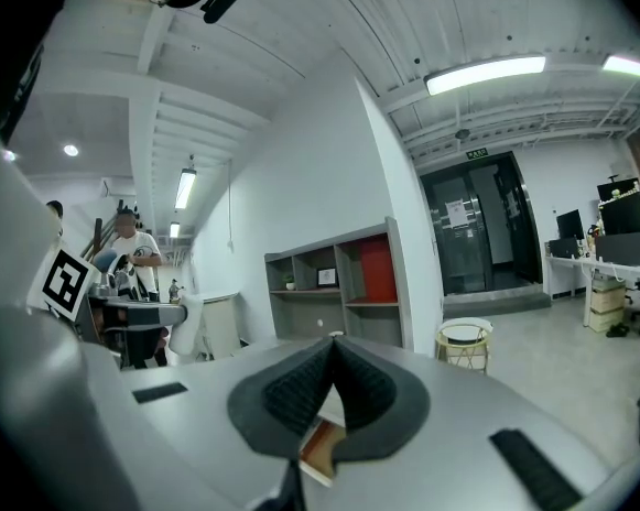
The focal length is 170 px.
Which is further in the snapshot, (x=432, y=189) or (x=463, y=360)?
(x=432, y=189)

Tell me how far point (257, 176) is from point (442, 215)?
3210 millimetres

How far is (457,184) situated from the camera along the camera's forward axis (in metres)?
2.452

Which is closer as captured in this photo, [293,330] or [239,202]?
[293,330]

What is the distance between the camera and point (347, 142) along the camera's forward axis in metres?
0.854

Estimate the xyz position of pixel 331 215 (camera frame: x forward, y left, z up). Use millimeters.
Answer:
(948, -62, 234)

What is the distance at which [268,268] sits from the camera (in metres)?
1.197

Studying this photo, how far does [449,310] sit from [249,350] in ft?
10.528

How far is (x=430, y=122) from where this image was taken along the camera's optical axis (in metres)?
1.682

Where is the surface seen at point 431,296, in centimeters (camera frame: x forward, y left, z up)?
(126.8, -98.0, -37.2)

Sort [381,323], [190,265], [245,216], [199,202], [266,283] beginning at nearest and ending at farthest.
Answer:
1. [381,323]
2. [266,283]
3. [245,216]
4. [199,202]
5. [190,265]

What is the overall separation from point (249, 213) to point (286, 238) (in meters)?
0.730

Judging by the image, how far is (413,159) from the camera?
8.424ft

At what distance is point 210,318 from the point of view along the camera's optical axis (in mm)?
1383

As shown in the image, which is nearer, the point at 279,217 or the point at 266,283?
the point at 279,217

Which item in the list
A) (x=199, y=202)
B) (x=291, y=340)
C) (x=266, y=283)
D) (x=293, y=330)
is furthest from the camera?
(x=199, y=202)

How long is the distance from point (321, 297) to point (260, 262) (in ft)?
2.567

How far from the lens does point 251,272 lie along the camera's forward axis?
1658 millimetres

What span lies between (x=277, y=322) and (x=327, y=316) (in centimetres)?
42.0

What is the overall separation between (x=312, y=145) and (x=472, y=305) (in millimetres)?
3477

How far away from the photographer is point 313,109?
104.0 centimetres

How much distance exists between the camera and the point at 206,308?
1.364m

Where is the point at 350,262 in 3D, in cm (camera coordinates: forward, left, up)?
(82.5, -15.5, -3.6)
